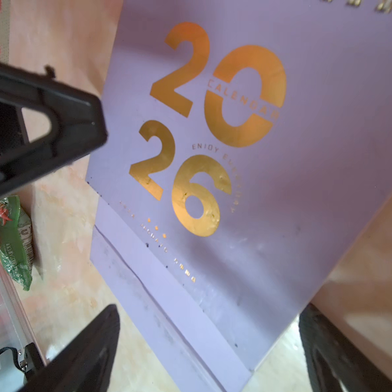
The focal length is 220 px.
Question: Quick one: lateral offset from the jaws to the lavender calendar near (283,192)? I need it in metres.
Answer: Right 0.033 metres.

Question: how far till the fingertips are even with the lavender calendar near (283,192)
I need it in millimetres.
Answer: About 23 millimetres.

